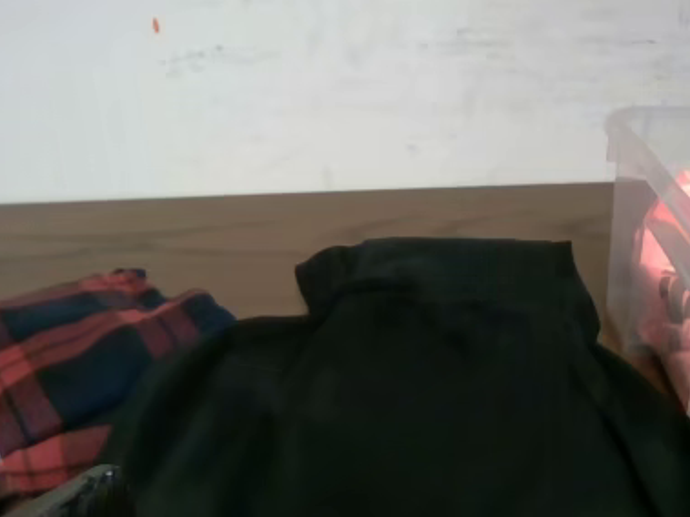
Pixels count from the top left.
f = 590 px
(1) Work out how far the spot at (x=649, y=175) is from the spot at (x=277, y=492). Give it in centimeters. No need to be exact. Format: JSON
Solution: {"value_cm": 23}
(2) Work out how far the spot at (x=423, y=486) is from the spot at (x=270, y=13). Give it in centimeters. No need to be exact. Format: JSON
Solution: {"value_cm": 45}
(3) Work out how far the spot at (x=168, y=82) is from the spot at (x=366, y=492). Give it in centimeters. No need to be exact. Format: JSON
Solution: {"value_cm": 46}
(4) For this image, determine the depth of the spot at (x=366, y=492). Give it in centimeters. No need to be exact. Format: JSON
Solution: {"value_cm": 23}
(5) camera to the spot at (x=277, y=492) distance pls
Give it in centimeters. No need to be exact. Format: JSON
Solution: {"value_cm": 24}
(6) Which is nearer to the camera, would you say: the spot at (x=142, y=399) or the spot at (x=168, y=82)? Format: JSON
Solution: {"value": "spot at (x=142, y=399)"}
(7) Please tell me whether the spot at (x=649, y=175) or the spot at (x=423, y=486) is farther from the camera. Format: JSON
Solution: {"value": "spot at (x=649, y=175)"}
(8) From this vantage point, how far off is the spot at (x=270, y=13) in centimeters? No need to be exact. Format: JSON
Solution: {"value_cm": 54}
